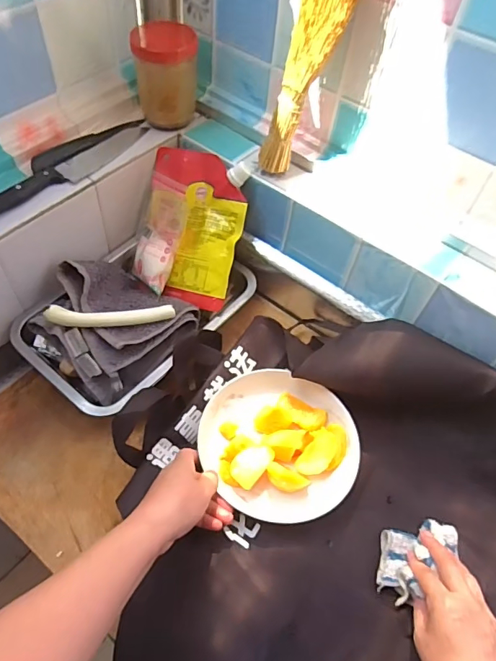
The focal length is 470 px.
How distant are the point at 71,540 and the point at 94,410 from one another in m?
0.144

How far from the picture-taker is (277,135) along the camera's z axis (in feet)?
1.902

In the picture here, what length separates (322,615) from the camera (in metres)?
0.457

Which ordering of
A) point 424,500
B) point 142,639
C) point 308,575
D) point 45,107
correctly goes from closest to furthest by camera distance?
point 142,639
point 308,575
point 424,500
point 45,107

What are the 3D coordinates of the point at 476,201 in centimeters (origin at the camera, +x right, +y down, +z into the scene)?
(25.2, -14.1, 54.5)

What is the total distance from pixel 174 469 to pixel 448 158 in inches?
17.76

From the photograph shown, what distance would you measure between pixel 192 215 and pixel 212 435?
0.968 feet

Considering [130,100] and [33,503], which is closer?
[33,503]

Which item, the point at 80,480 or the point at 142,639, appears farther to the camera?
the point at 80,480

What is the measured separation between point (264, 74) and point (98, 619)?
0.634m

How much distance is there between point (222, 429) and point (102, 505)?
160 millimetres

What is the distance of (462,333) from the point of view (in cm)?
55.9

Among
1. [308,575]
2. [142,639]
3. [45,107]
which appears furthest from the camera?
[45,107]

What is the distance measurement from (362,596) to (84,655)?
278mm

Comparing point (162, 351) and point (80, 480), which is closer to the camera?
point (80, 480)

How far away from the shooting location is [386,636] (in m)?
0.456

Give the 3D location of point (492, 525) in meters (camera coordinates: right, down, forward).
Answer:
(0.276, 0.223, 0.534)

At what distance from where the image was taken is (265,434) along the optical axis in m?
0.564

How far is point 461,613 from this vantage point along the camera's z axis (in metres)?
0.410

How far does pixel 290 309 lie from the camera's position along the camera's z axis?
0.685m

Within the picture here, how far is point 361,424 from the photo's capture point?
0.562 metres

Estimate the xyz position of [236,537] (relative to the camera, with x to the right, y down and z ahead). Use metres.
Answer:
(-0.013, 0.221, 0.489)

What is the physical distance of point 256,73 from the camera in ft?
2.083
